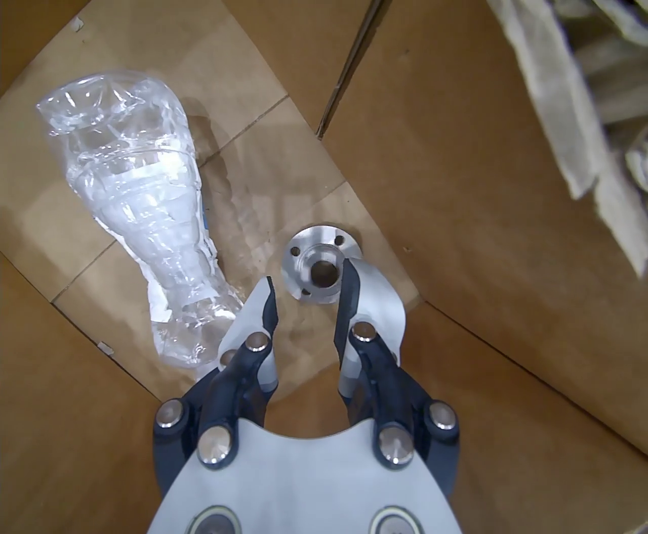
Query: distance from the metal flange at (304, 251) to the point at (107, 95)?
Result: 12.4 centimetres
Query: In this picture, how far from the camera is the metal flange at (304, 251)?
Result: 16.6 centimetres
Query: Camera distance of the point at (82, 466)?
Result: 12.7 centimetres
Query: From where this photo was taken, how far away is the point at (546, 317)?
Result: 7.6 centimetres
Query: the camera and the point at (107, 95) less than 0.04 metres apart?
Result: no
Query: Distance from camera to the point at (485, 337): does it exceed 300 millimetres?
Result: no
